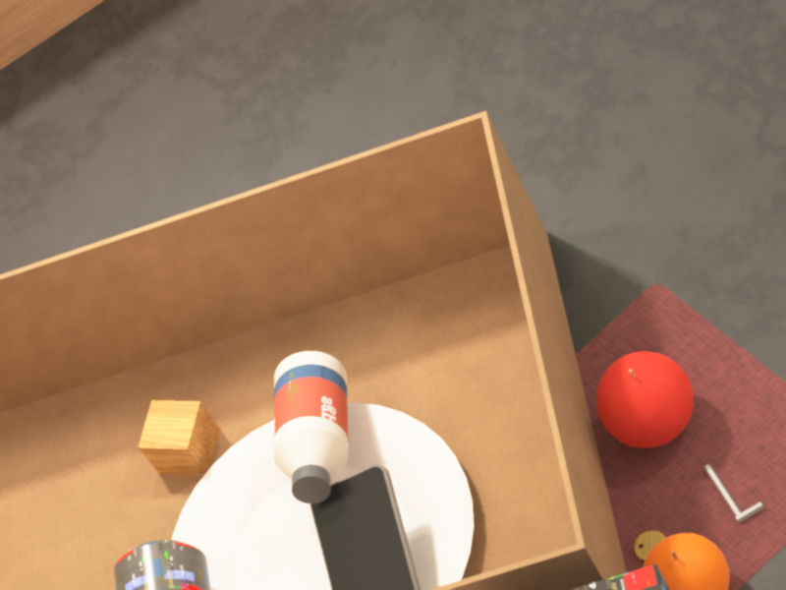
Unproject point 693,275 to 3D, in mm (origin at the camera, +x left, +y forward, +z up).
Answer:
(-239, 2264, 15)

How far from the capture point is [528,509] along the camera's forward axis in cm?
219.3

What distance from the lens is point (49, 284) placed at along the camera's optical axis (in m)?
2.28

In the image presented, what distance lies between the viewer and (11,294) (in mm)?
2286

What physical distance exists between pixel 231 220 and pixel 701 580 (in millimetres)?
482

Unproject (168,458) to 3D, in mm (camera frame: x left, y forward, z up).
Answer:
(181, 2296, -132)

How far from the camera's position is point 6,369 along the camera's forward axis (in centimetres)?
236.5

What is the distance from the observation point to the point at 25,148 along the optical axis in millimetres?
2572

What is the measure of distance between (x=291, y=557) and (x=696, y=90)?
1.696 feet

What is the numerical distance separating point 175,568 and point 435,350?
0.953 ft

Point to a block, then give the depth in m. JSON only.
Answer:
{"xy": [179, 438], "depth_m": 2.282}

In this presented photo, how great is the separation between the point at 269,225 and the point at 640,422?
1.131 ft

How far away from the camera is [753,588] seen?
2098 millimetres

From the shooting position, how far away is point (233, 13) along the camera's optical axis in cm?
258.0

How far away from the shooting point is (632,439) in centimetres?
215.5

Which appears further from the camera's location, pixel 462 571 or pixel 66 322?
pixel 66 322

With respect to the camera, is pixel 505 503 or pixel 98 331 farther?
pixel 98 331
